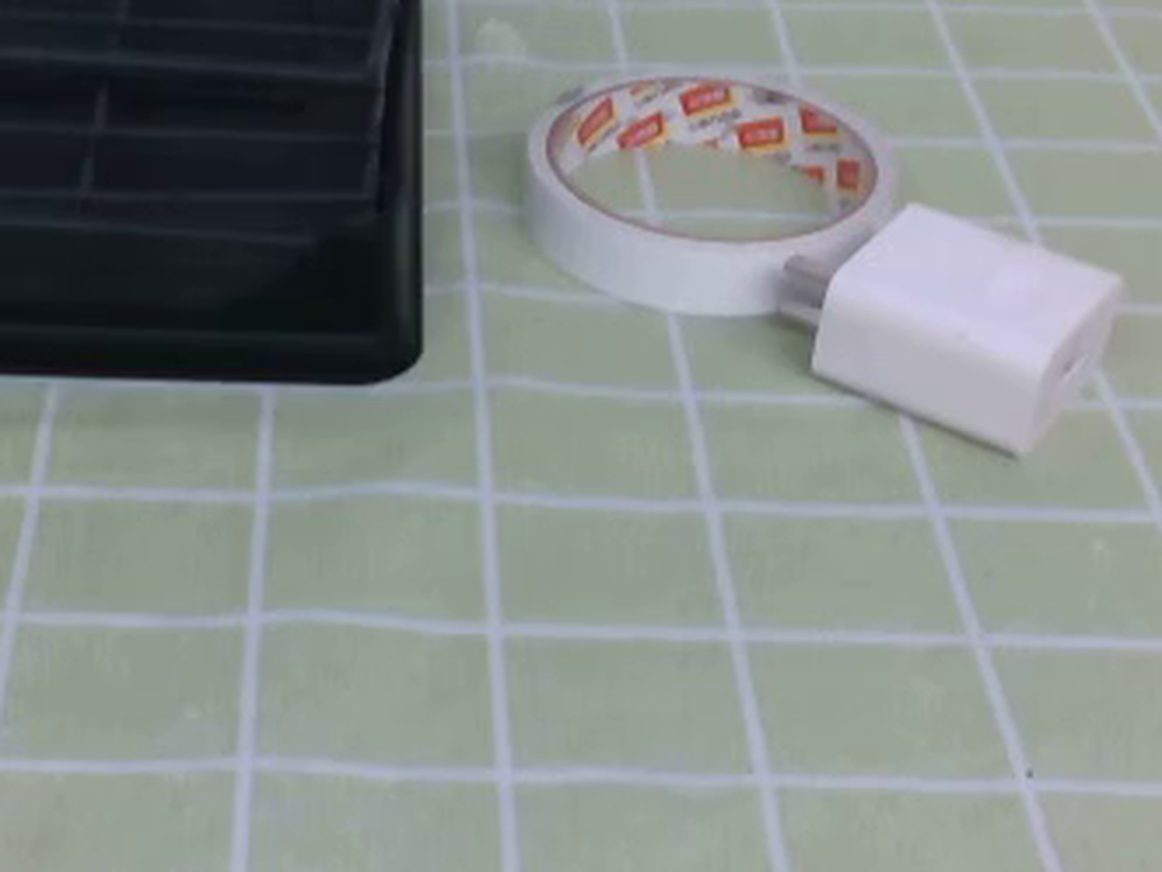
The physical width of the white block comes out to 2.5 inches.
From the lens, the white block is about 18.9 inches away.
